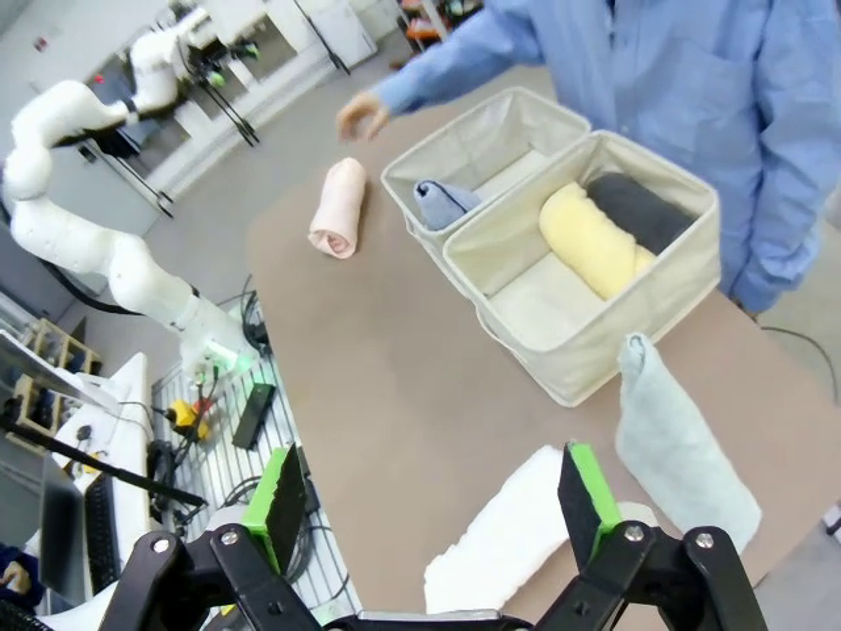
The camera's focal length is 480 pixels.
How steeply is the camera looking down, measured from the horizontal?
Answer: 47°
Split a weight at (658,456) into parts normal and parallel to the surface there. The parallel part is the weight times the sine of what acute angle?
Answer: 76°
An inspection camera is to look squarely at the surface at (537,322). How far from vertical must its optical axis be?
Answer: 2°
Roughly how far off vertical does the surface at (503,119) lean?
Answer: 4°
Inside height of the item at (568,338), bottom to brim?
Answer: 14 cm
